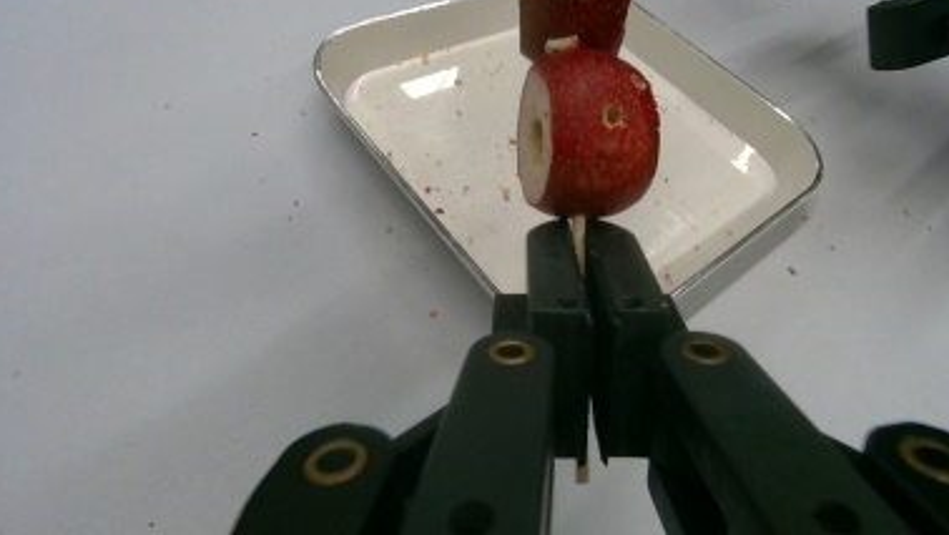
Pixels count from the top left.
Prompt: the red cored fruit at (x=588, y=126) how wide
In centimetres, please. Round it.
Response: approx. 3 centimetres

Prompt: Of the tray and the red cored fruit at (x=588, y=126), which sits deeper in the scene?
Response: the tray

